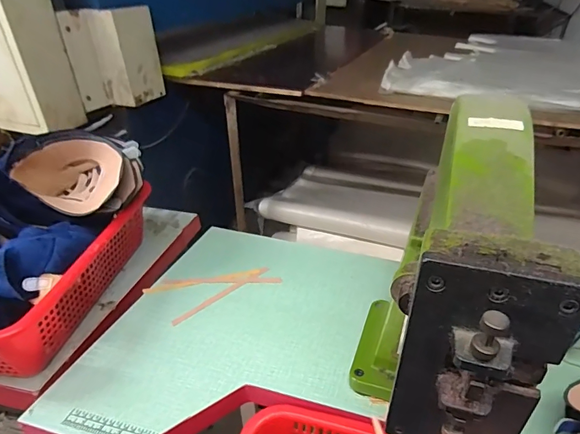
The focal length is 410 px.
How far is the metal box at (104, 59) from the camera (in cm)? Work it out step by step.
Opposite edges: (105, 9), (124, 107)
Actual size ≈ 28.9 cm
Apparent size = √((124 − 105)² + (107 − 9)²) = 100 px
Distance from the camera = focal length × actual size ÷ apparent size = 410 × 28.9 ÷ 100 = 118.5 cm
